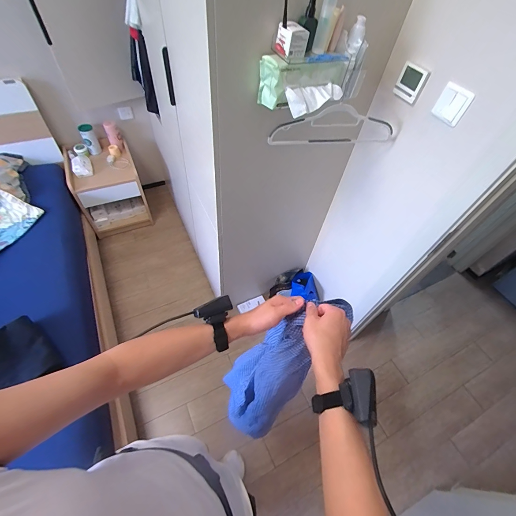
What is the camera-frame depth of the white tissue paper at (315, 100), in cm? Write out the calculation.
Opposite edges: (288, 104), (340, 87)
Actual size across the line of sight ≈ 14.3 cm
Apparent size = sqrt((340 - 288)^2 + (104 - 87)^2) = 55 px
Focal length ≈ 270 px
Distance = focal length * actual size / apparent size = 270 * 14.3 / 55 = 70.2 cm
